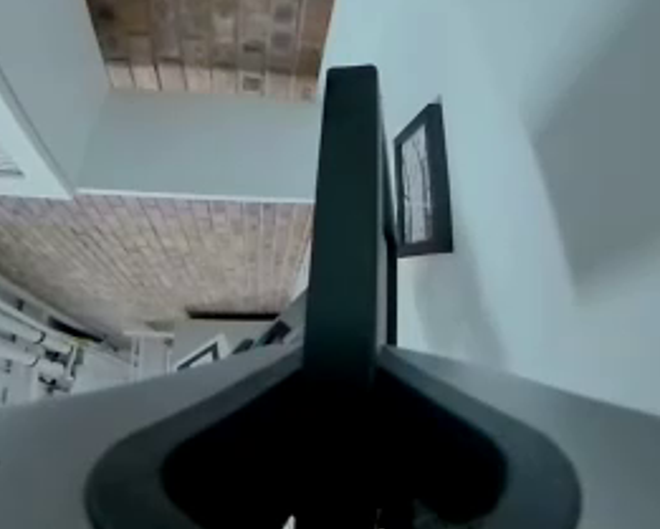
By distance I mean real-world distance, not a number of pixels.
The distance separating the spot at pixel (294, 267) and the spot at pixel (190, 6) is roughly 143 cm.
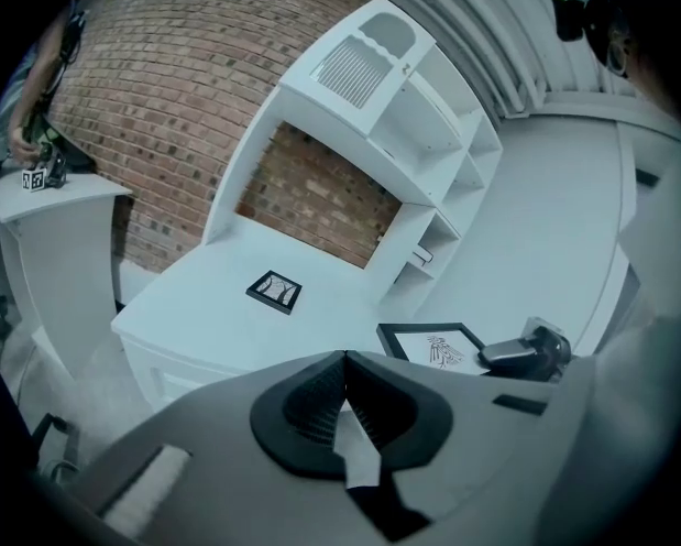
The distance separating the spot at pixel (481, 238) and the spot at pixel (419, 296) is roughly 46 cm.
